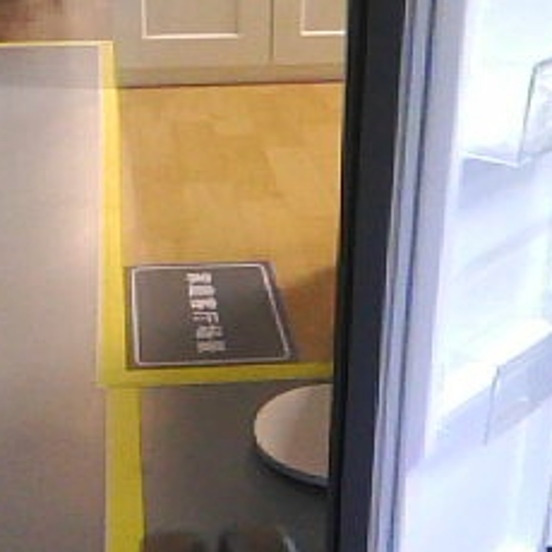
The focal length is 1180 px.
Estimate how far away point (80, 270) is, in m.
2.431
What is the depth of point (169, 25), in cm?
370.5
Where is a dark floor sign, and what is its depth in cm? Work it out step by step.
Location: (207, 310)
Opposite edges: (131, 316), (282, 311)
Span in pixels = √((282 − 131)² + (316 − 311)²) = 151 px
True span ≈ 28.7 cm
Distance from the camera = focal length × true span / span in pixels = 1180 × 28.7 / 151 = 224.3 cm
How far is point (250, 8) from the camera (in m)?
3.717
